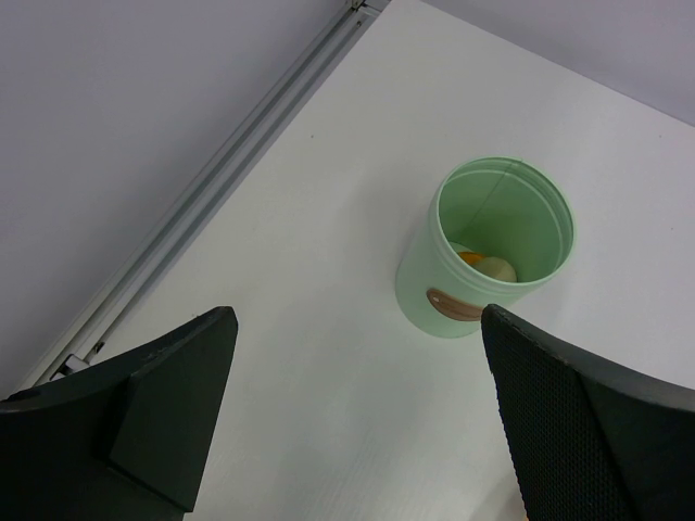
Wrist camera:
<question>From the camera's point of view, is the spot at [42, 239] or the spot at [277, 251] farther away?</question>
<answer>The spot at [277, 251]</answer>
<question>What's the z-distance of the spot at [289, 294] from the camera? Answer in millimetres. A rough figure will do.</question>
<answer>423 mm</answer>
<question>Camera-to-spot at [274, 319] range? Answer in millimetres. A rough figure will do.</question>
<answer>413 mm</answer>
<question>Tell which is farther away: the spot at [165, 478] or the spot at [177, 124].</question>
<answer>The spot at [177, 124]</answer>
